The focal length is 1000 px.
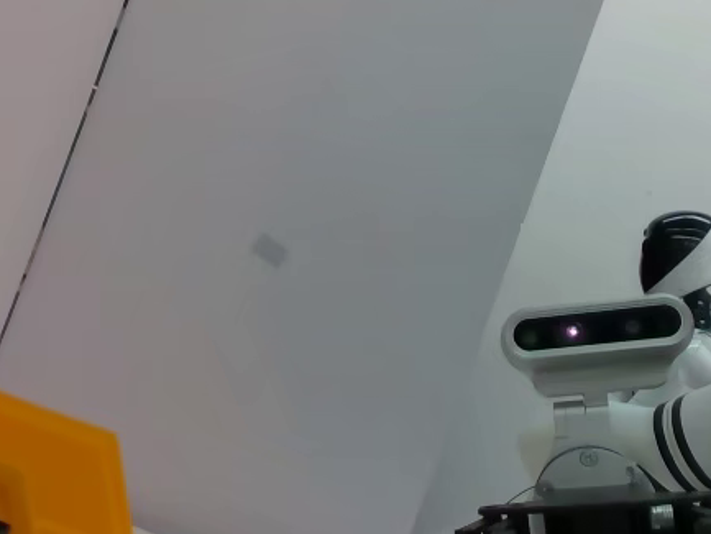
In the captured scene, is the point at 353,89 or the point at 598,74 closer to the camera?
the point at 353,89

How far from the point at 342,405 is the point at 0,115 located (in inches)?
14.08

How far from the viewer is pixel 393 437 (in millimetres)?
867

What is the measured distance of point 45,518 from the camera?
1.950ft

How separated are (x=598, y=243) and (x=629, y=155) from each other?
0.798ft

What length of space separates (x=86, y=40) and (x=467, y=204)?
34.4 cm

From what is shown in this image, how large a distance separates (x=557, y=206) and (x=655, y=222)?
533 mm

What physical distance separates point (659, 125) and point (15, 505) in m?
2.364

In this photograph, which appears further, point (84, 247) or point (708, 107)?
point (708, 107)

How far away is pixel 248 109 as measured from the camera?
0.883 meters

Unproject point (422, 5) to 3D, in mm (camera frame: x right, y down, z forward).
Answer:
(58, -223, 867)

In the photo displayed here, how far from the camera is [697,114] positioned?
2569 mm

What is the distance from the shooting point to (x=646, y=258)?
206.5 cm

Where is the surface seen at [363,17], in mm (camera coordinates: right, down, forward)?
(7, -214, 872)

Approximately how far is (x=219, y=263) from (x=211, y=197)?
58mm

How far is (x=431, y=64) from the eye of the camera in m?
0.865

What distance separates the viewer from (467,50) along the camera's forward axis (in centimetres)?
86.2

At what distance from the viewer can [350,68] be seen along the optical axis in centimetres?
87.3

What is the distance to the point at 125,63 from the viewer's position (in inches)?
35.21

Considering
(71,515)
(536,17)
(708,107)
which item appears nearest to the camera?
(71,515)

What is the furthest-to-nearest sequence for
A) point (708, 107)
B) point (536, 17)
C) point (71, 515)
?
point (708, 107)
point (536, 17)
point (71, 515)

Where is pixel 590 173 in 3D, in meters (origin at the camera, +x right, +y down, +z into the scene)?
(0.613, -0.245, 2.600)

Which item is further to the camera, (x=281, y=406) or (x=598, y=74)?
(x=598, y=74)
